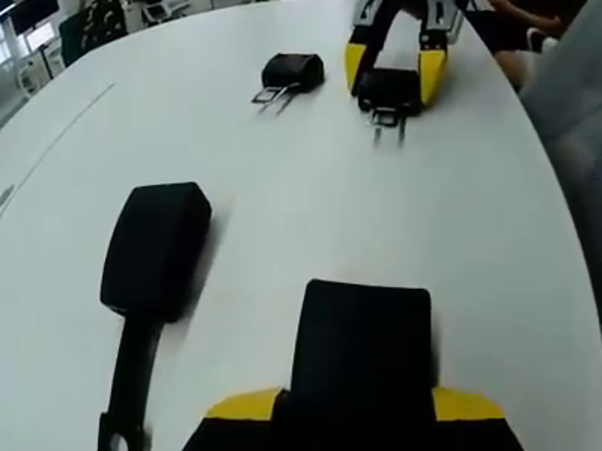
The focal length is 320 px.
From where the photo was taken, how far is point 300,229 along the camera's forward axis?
0.573 ft

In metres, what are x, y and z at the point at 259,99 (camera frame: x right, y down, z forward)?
(-0.040, -0.113, 0.270)

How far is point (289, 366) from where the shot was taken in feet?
0.42

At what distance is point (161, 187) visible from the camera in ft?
0.55

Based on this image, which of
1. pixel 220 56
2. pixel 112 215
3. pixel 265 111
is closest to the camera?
pixel 112 215

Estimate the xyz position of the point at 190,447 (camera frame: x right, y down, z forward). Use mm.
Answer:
(-32, 58, 66)

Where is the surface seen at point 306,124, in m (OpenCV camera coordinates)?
(0.003, -0.079, 0.239)

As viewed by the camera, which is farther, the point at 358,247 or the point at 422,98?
the point at 422,98

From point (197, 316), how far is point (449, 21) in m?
0.29

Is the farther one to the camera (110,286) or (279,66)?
(279,66)

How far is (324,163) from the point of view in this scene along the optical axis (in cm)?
20.6

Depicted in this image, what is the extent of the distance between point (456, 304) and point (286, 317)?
3.18 inches

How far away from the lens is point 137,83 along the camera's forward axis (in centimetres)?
37.8

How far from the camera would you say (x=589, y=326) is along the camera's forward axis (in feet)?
0.35

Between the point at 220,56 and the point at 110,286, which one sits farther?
the point at 220,56

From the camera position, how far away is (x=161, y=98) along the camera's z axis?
12.58 inches

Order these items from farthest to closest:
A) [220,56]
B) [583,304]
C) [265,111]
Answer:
[220,56] > [265,111] > [583,304]

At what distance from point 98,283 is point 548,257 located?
27.1 centimetres

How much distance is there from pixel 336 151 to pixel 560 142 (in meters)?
0.19

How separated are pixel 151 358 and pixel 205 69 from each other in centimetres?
34.2

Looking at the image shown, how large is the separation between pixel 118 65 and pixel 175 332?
586 mm

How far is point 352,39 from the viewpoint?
0.25m

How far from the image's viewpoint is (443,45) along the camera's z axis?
0.21 meters
